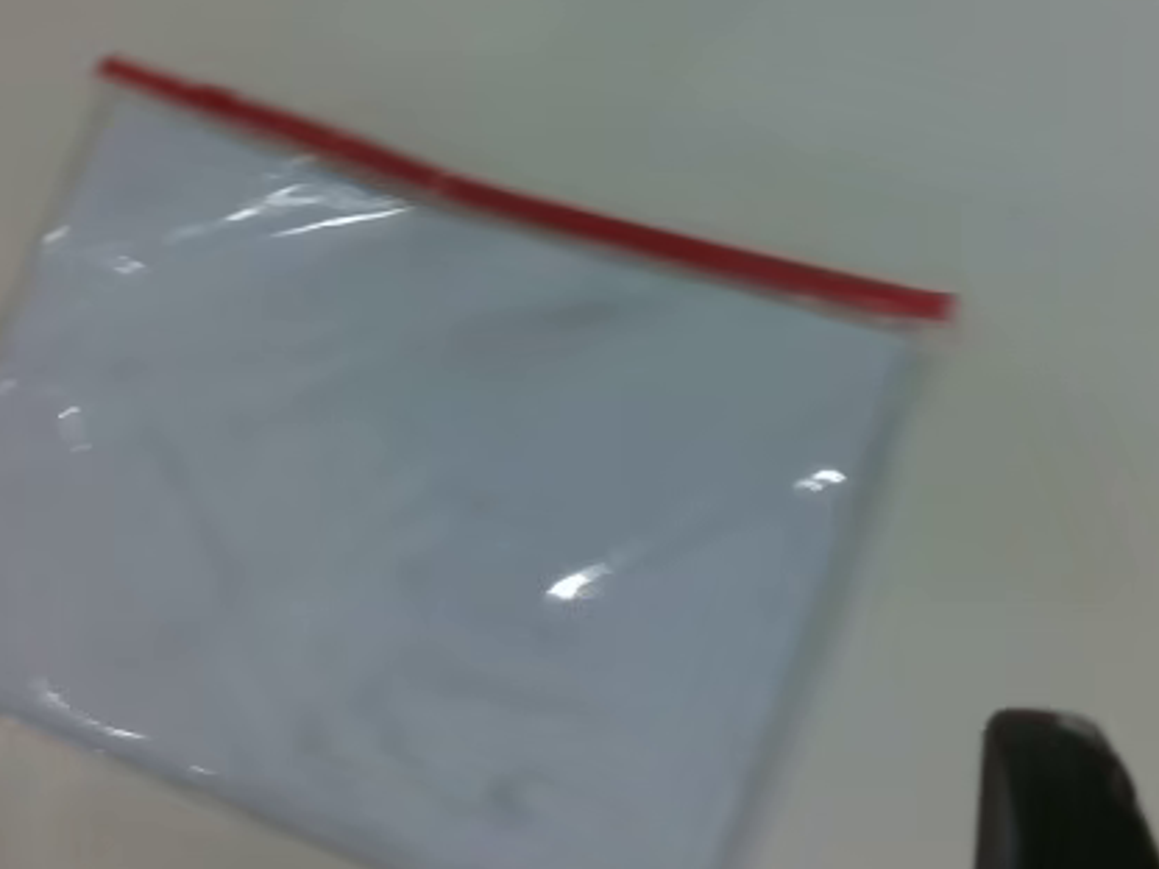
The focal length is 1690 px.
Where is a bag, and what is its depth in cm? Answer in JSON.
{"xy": [430, 547], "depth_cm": 54.1}
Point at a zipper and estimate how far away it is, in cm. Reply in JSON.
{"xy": [511, 207], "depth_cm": 60.6}
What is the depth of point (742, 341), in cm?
56.6
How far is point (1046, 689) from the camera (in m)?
0.49
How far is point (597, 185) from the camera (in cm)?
61.0
